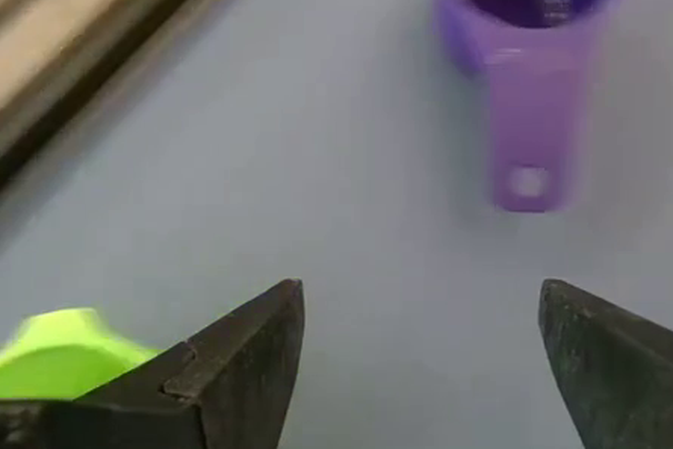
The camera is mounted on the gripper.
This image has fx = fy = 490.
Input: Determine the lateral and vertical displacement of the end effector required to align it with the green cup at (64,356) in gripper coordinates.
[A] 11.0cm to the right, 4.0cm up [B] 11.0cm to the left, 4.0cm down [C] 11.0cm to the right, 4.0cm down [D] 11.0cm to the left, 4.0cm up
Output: [B] 11.0cm to the left, 4.0cm down
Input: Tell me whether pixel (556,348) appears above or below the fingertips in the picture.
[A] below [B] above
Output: [A] below
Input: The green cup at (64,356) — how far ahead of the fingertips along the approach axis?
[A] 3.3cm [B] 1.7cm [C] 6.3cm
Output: [A] 3.3cm
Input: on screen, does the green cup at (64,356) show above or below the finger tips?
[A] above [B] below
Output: [B] below
